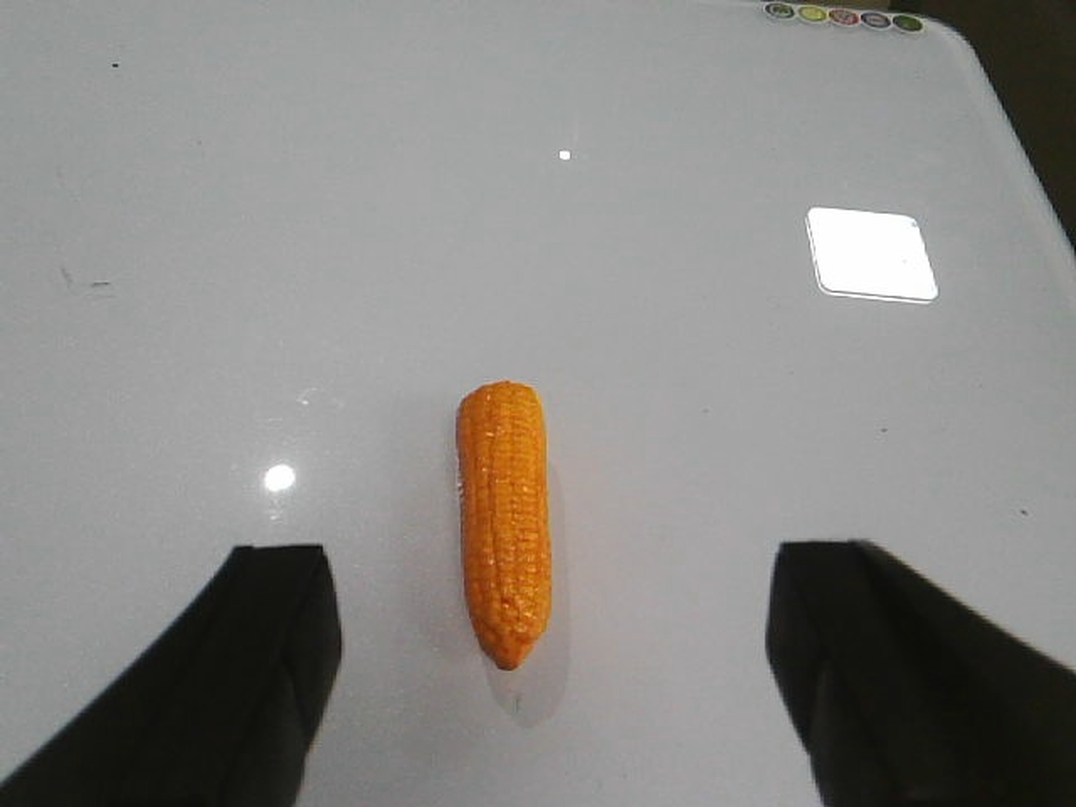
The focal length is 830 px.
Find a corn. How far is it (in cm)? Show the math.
Pixel: (498, 424)
Edges: (499, 382), (511, 667)
Size in pixels = sqrt((511 - 499)**2 + (667 - 382)**2) = 285 px
Real size ~ 13.2 cm
Distance from the camera = focal length * real size / size in pixels = 830 * 13.2 / 285 = 38.4 cm
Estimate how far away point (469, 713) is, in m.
0.35
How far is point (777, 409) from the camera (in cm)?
46.2
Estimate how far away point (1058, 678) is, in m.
0.08
